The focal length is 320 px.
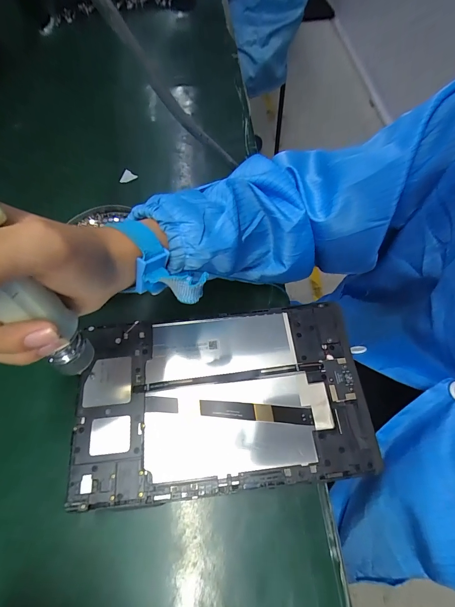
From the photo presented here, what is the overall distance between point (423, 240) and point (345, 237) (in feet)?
0.226

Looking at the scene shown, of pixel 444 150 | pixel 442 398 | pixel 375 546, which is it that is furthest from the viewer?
pixel 375 546

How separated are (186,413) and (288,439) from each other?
0.287ft

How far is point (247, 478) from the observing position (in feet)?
0.812

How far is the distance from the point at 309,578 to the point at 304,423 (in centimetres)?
11.1

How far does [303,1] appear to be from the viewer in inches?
35.80

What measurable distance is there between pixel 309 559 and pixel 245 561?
0.050 metres

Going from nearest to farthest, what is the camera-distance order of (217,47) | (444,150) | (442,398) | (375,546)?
(444,150) < (442,398) < (375,546) < (217,47)

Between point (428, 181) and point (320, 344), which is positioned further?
point (320, 344)

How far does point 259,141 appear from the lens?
1.290 m

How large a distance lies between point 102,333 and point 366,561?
0.378 m

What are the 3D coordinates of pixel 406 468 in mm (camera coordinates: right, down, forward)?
(157, 145, 276)

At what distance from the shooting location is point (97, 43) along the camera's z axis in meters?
0.665

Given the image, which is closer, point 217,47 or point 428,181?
point 428,181

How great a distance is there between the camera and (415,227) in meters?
0.284

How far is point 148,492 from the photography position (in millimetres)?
242

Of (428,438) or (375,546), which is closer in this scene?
(428,438)

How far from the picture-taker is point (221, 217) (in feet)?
0.809

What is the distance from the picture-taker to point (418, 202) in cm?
26.5

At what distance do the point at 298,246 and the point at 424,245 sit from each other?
0.389 ft

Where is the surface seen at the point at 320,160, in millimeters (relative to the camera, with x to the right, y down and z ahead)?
(93, -142, 314)

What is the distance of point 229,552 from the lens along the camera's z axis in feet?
0.813

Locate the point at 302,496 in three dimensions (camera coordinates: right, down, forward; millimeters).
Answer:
(62, 159, 260)
